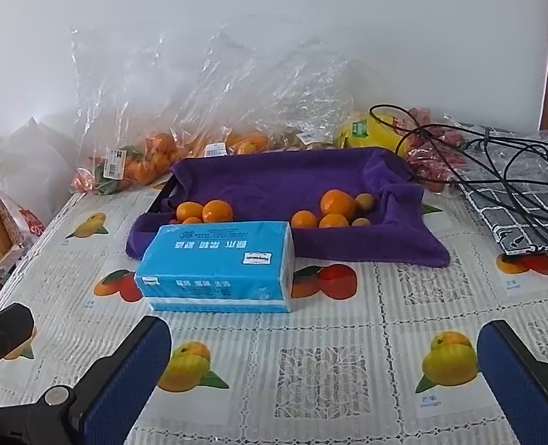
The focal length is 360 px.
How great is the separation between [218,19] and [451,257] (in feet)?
1.800

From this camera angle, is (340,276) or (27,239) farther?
(27,239)

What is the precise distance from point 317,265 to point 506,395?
12.90 inches

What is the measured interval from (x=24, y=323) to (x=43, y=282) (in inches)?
14.90

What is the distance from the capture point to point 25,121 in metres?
0.737

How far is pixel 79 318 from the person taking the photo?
0.388 meters

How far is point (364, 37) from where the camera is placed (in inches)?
22.38

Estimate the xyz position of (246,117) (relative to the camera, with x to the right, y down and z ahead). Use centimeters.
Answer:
(-4.9, -17.6, 59.0)

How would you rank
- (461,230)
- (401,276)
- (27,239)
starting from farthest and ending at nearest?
(27,239) → (461,230) → (401,276)

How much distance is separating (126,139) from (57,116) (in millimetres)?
331

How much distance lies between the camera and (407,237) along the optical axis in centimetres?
38.1

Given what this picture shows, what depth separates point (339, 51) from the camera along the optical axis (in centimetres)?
57.1

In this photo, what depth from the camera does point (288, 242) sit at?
1.200 feet

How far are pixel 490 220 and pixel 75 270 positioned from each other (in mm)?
566

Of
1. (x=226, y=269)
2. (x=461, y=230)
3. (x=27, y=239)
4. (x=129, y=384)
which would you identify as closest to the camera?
(x=129, y=384)

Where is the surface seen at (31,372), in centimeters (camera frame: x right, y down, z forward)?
(-28.6, 17.1, 32.3)

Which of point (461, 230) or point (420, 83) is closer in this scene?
point (461, 230)

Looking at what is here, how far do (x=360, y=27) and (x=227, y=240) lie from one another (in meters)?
0.452

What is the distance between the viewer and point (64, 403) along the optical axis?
0.068 m

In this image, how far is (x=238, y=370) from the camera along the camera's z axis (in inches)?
12.25

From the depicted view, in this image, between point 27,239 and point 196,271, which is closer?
point 196,271

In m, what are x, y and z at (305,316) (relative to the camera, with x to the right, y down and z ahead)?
(0.030, 0.093, 0.352)

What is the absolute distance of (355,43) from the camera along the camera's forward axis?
57.7cm
